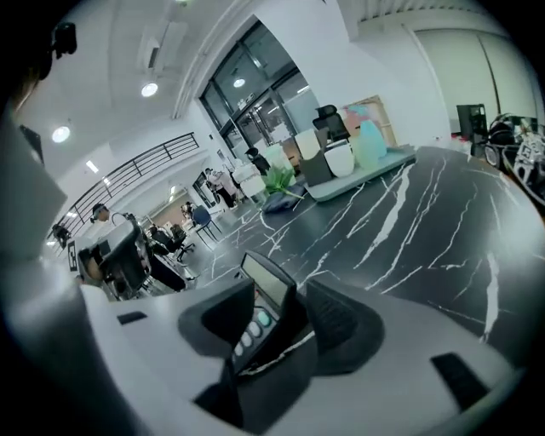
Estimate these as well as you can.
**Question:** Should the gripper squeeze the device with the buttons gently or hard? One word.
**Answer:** Gently

**Question:** What margin of depth does pixel (186, 209) have over pixel (345, 179), in m?
**Answer:** 4.61 m, approximately.

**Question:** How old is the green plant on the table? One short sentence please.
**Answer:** I can't tell the plant's age from a photo.

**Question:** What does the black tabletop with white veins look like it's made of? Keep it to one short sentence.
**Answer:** It looks like marble or a marble-patterned surface.

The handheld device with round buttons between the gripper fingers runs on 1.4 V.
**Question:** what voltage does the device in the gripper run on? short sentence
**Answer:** It runs on 1.4 V.

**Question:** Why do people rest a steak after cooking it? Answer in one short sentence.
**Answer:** Resting helps the meat hold on to its juices when it's cut.

**Question:** Tell me the distance from the camera to the spot at pixel (266, 289). Answer in m.
**Answer:** It's roughly 0.13 m from the lens.

